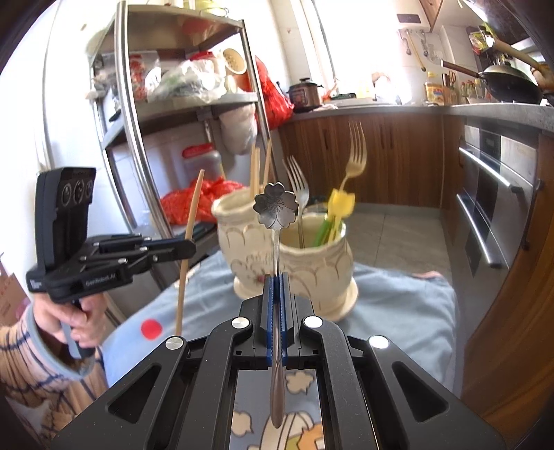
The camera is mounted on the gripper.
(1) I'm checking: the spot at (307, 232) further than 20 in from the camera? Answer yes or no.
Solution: no
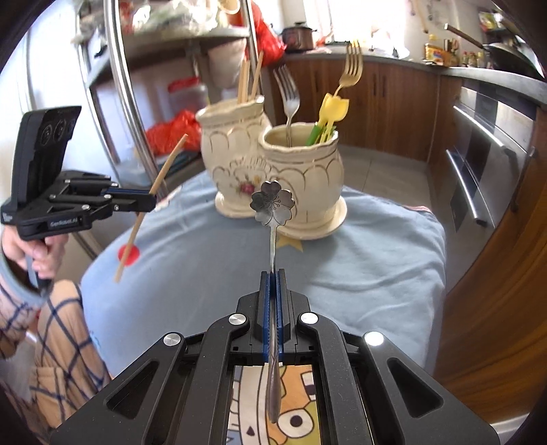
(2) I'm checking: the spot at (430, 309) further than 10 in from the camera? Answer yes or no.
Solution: no
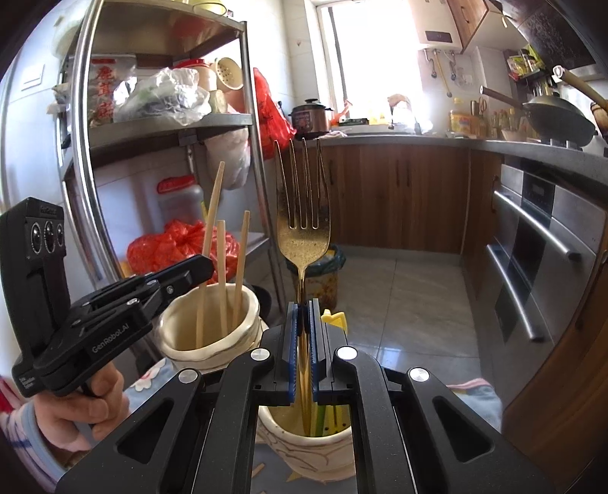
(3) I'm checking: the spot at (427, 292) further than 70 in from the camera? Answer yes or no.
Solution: no
